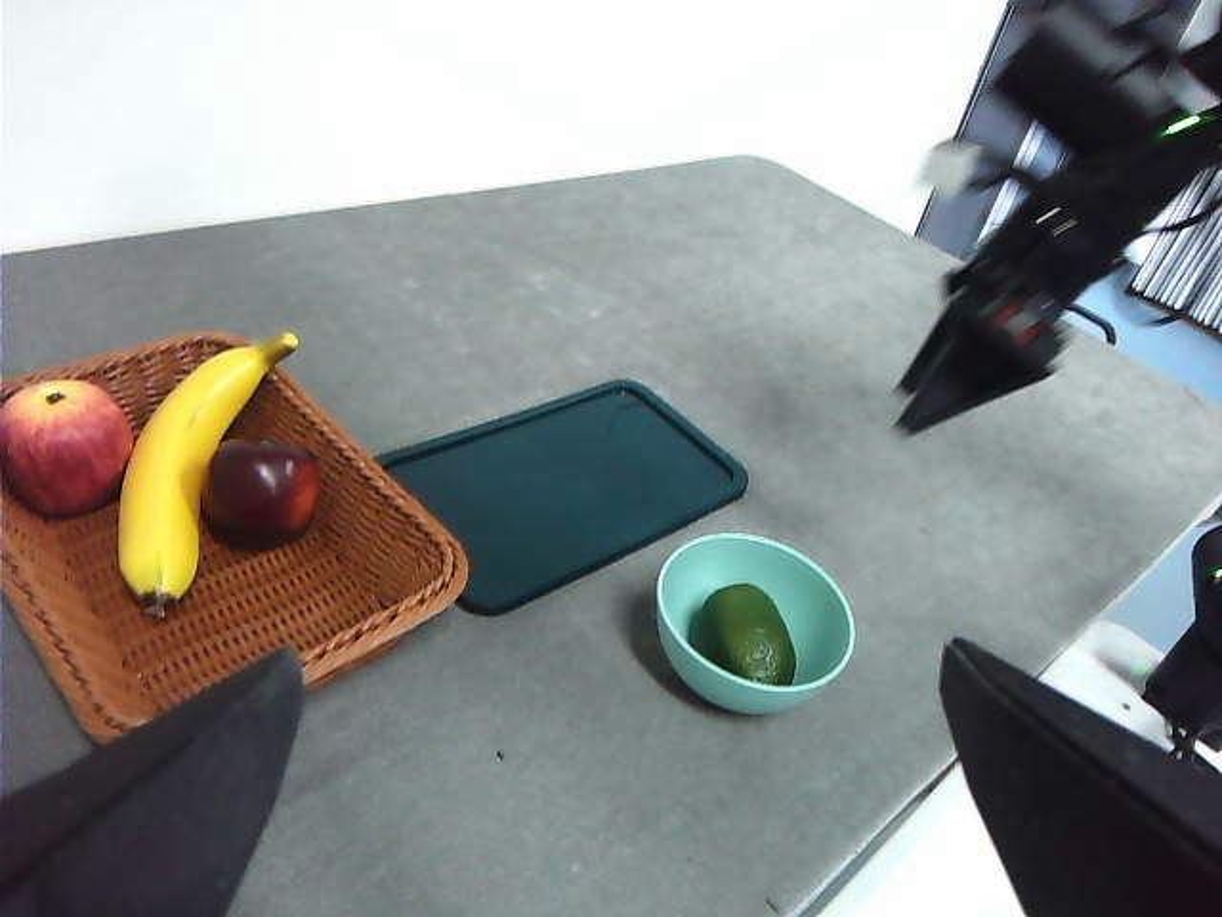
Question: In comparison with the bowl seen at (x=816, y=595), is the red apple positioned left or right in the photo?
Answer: Left

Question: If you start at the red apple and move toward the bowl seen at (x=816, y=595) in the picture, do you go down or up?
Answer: Down

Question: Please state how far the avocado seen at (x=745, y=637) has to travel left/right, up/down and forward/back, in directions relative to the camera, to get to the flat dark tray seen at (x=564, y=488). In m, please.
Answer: Left by 0.117 m, up by 0.083 m, forward by 0.139 m

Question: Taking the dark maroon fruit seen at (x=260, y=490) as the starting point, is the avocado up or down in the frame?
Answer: Down

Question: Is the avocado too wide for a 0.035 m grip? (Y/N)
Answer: Y

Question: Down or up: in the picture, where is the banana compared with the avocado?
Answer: Up

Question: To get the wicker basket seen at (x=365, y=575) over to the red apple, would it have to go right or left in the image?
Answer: Left

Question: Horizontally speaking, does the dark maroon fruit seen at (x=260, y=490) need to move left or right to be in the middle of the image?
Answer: Right

